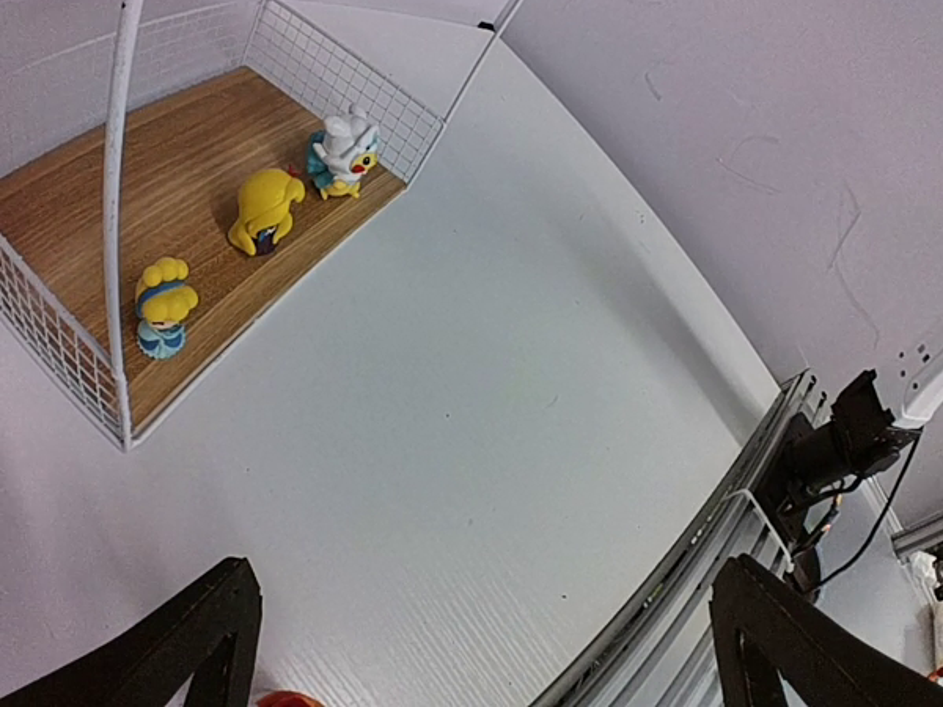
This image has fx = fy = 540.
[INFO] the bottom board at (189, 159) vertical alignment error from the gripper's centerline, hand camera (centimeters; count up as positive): +5.2
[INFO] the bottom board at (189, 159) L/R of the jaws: left
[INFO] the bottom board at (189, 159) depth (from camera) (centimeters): 32.1
